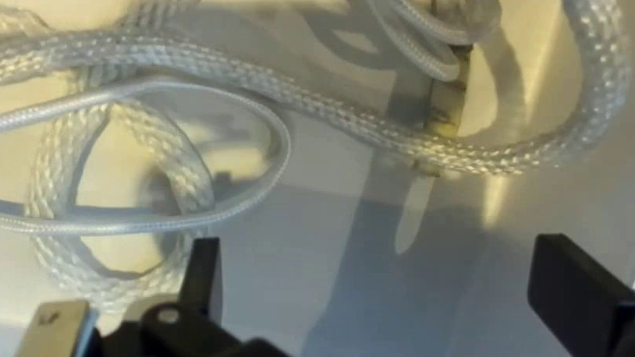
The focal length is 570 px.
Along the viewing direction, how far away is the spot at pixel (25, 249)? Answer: 0.271 m
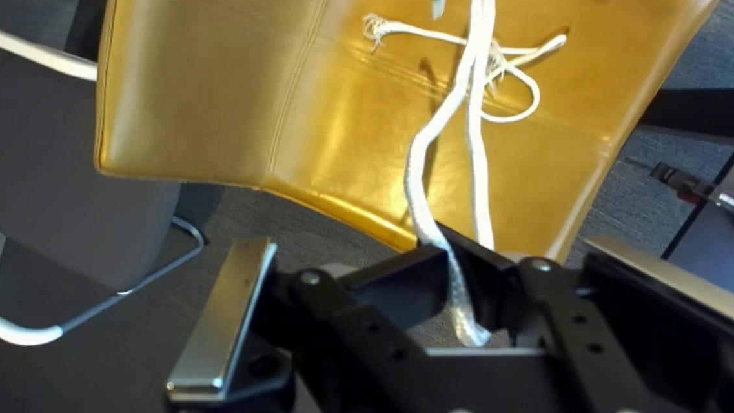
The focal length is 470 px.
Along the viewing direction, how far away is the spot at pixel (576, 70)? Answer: 0.564 m
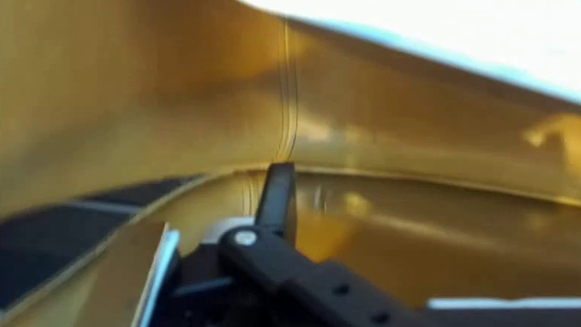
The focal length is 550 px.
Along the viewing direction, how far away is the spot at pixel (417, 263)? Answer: 0.387 m
